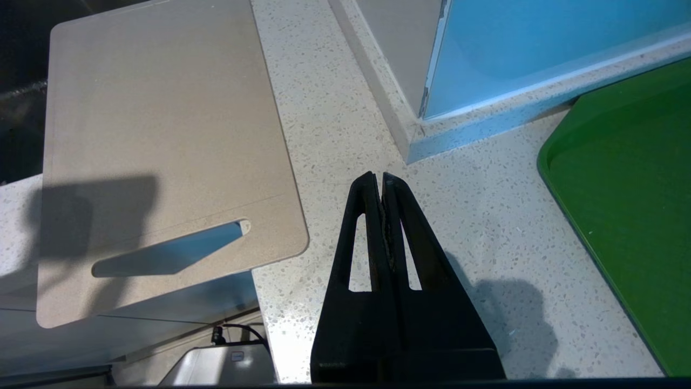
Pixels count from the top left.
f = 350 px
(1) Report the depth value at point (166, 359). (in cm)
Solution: About 104.5 centimetres.
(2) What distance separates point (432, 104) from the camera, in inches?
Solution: About 11.2 inches.
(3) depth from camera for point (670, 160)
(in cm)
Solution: About 31.5 centimetres.
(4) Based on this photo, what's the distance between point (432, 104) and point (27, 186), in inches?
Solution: About 16.1 inches.
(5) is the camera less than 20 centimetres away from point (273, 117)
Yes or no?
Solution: No.
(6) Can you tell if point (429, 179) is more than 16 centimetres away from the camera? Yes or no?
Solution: Yes.
